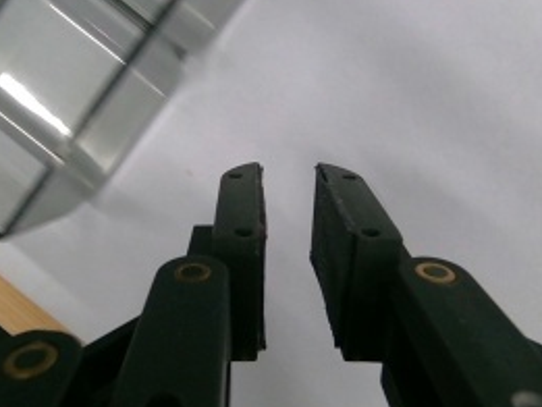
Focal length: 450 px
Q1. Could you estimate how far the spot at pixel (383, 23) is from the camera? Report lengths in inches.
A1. 5.3 in or so.

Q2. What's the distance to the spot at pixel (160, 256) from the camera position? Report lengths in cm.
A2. It's about 14.7 cm away.

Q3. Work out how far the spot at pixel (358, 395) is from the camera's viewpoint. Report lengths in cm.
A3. Estimated at 15.3 cm.

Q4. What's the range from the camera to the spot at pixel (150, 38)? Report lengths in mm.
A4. Approximately 96 mm.

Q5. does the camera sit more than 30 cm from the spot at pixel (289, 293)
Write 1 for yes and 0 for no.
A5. 0

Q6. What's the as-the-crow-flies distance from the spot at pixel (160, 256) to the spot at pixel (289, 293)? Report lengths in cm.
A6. Looks like 4.4 cm.

